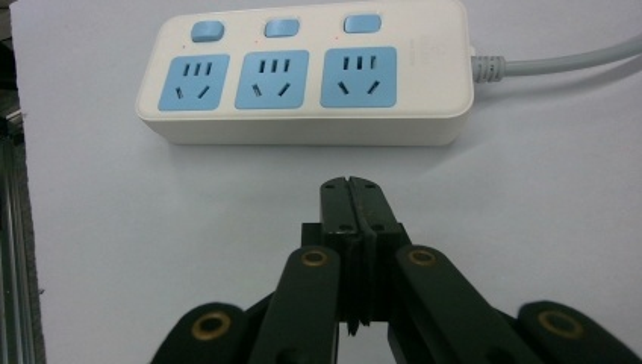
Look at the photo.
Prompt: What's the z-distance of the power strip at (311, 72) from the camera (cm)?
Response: 16 cm.

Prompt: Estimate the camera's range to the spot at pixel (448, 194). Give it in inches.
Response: 6 in.

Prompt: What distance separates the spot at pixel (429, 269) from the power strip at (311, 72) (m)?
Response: 0.12 m.

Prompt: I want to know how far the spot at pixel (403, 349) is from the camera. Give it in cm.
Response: 7 cm.

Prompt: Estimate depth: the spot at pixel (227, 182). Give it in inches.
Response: 7 in.

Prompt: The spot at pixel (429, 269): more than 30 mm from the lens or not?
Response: Yes.

